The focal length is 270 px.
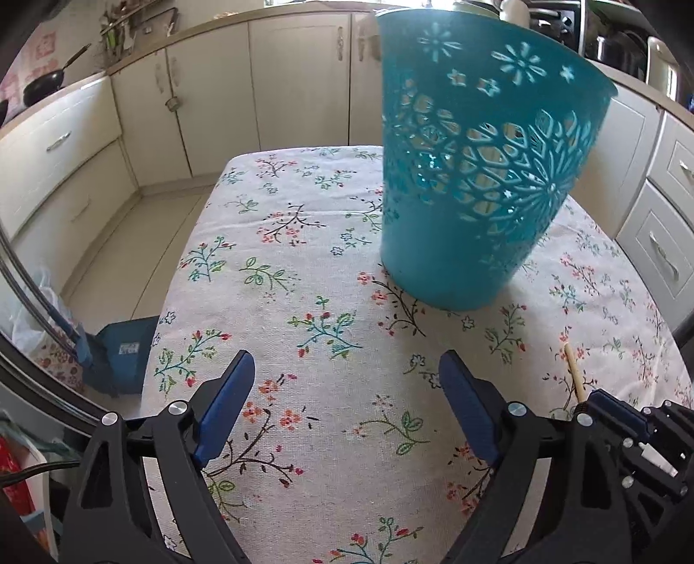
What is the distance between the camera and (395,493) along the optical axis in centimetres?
9.1

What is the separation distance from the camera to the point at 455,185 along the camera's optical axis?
10.0 centimetres

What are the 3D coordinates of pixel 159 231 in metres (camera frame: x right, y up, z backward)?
(-0.771, 0.207, -0.898)

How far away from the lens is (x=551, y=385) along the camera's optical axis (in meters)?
0.121

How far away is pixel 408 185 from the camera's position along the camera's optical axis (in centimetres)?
12.0

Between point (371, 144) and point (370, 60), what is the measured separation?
0.358 meters

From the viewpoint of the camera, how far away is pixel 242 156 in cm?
30.3

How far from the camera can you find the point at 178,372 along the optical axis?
0.124 metres

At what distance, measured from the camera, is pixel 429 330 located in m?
0.153

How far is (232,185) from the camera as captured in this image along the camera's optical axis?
253 mm

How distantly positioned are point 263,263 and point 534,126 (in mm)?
176

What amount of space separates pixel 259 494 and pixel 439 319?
0.140 metres

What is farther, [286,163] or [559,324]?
[286,163]

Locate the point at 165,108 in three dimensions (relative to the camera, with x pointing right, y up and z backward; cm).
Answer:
(-77.0, 74.0, -76.0)

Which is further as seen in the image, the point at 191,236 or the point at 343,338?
the point at 191,236

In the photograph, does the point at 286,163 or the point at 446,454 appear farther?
the point at 286,163

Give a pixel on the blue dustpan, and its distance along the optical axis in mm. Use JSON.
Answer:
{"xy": [126, 347], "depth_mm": 536}

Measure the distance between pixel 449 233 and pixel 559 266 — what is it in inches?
6.66
